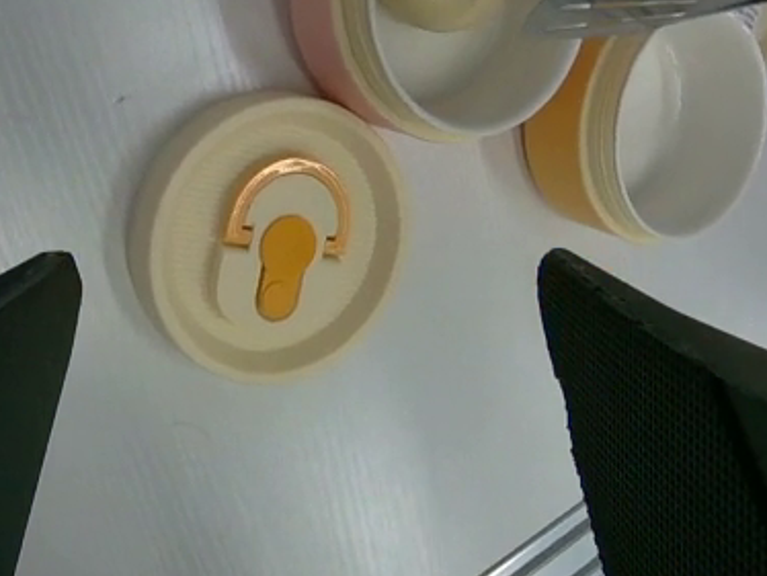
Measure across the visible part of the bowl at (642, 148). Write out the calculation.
Physical size ≈ 12.2 cm
Edge pixels: (527, 160), (765, 113)
Apparent size = √((765 − 527)² + (160 − 113)²) = 243 px
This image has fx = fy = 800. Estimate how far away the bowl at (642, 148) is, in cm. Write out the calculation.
Depth = focal length × physical size ÷ apparent size = 800 × 12.2 ÷ 243 = 40.2 cm
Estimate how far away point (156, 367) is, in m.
0.311
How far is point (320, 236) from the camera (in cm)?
31.9
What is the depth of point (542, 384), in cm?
42.1
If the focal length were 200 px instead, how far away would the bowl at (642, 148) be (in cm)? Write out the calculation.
Depth = focal length × physical size ÷ apparent size = 200 × 12.2 ÷ 243 = 10.0 cm
